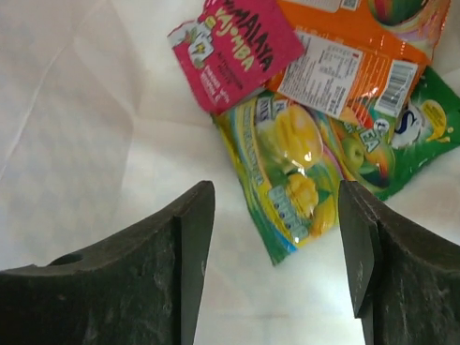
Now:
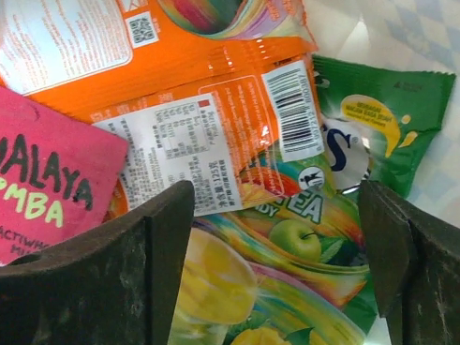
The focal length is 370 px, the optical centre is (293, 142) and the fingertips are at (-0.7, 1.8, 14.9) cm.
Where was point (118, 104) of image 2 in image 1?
[313, 28]
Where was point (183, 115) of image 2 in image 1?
[341, 54]
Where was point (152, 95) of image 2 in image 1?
[333, 34]
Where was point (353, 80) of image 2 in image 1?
[439, 93]
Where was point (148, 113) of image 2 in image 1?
[325, 42]
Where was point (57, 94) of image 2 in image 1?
[288, 5]
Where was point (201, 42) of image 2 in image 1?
[374, 25]
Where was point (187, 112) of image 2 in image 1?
[344, 54]
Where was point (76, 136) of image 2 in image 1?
[283, 31]
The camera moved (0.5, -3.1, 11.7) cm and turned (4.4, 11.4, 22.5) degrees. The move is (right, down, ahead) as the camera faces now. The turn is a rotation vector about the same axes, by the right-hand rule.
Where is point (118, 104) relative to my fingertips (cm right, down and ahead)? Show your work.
In image 1: (313, 28)
Lens distortion: small
With the camera's turn undone = (313, 28) rotated by (-4.4, -11.4, -22.5) degrees = (201, 71)
Shift in x = 201 - 118 = 83 px
Pixels from centre = 201 - 293 = -92 px
Depth = (focal length * move right - pixels from centre * move ahead) / shift = (370 * 0.5 - (-92) * 11.7) / 83 = (185 - (-1076.4)) / 83 = 1261.4 / 83 = 15.2 cm
Right of the camera = (x - centre x) * depth / focal length = (118 - 293) * 15.2 / 370 = -7.2 cm
Down from the camera = (y - centre y) * depth / focal length = (104 - 142) * 15.2 / 370 = -1.6 cm
Offset = (right, down, depth) - fingertips = (-7.2, -1.6, 15.2) - (-0.7, 1.8, 14.9) = (-6.5, -3.4, 0.3) cm
Between the fingers? no
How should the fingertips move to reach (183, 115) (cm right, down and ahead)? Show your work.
In image 1: (341, 54)
Lens distortion: small
With the camera's turn undone = (341, 54) rotated by (-4.4, -11.4, -22.5) degrees = (237, 85)
Shift in x = 237 - 183 = 54 px
Pixels from centre = 237 - 293 = -56 px
Depth = (focal length * move right - pixels from centre * move ahead) / shift = (370 * 0.5 - (-56) * 11.7) / 54 = (185 - (-655.2)) / 54 = 840.2 / 54 = 15.6 cm
Right of the camera = (x - centre x) * depth / focal length = (183 - 293) * 15.6 / 370 = -4.6 cm
Down from the camera = (y - centre y) * depth / focal length = (115 - 142) * 15.6 / 370 = -1.1 cm
Offset = (right, down, depth) - fingertips = (-4.6, -1.1, 15.6) - (-0.7, 1.8, 14.9) = (-3.9, -2.9, 0.7) cm
Between the fingers? no
